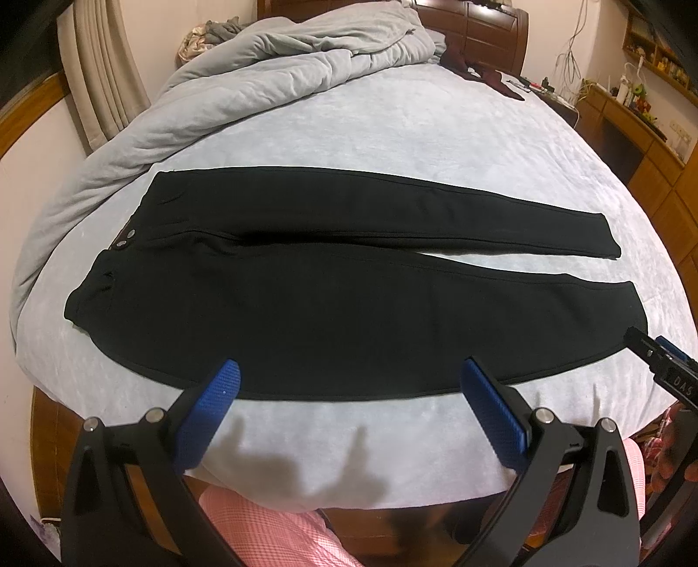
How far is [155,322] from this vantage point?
243mm

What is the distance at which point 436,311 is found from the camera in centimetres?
27.5

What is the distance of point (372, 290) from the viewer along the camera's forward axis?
0.28 metres

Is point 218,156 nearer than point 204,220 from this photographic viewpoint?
No

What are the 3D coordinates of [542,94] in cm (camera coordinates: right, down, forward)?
(128.1, -128.8, 108.2)

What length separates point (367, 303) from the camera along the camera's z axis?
27.3cm

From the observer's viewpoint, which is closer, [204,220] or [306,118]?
[204,220]

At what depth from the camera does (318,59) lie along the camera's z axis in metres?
0.60

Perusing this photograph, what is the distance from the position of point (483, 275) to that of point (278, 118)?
1.908ft

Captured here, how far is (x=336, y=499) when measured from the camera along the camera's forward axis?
18.2 cm

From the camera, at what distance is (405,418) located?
22.6 cm

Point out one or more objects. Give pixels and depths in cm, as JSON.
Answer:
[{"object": "bed", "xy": [436, 130], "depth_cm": 54.6}, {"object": "rumpled grey duvet", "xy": [261, 65], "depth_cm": 56.9}]

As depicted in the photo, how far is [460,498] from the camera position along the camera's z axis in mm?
179

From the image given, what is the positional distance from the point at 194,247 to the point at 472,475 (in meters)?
0.40

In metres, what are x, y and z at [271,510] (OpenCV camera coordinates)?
(-0.073, 0.206, 0.175)

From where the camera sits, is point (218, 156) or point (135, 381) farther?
point (218, 156)

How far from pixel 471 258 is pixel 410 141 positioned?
0.32 meters

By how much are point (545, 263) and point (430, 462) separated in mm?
328
